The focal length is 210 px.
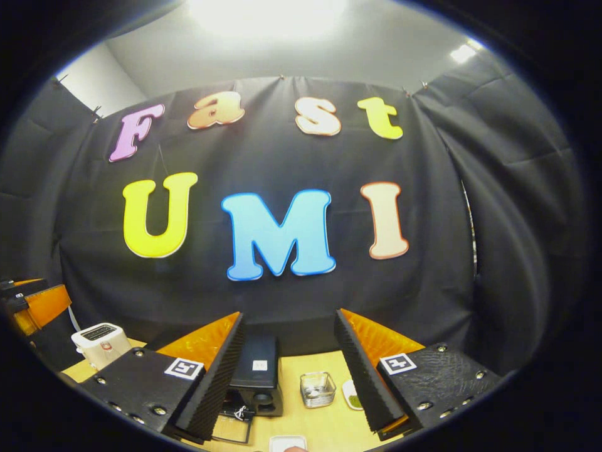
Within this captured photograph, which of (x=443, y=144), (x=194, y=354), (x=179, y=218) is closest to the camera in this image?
(x=194, y=354)

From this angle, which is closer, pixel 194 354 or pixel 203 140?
pixel 194 354

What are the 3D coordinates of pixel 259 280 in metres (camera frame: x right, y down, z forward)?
(-0.122, 0.183, 0.567)

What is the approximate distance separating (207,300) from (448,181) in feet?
3.356

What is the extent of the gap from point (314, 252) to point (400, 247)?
0.315 m

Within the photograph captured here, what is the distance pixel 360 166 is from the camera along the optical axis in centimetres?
66.6

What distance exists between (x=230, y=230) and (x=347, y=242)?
1.201 ft

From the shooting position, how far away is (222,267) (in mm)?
554

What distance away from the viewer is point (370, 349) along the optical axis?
8.4cm

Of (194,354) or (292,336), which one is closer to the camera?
(194,354)

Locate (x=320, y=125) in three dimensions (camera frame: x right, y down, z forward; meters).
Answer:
(0.082, -0.425, 0.665)

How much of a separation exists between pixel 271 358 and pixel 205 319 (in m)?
0.306

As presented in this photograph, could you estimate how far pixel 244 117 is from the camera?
0.615m

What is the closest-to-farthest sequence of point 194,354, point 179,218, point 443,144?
point 194,354, point 179,218, point 443,144

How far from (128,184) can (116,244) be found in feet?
0.838

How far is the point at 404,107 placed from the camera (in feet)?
2.405

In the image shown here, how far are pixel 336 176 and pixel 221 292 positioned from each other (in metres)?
0.560

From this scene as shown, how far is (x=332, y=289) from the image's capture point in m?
0.597

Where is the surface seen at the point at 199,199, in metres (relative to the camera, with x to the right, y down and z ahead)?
(-0.314, -0.096, 0.559)

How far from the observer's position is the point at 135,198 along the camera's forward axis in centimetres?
51.3

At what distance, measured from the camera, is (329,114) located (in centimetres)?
68.0

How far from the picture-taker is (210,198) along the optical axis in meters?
0.567
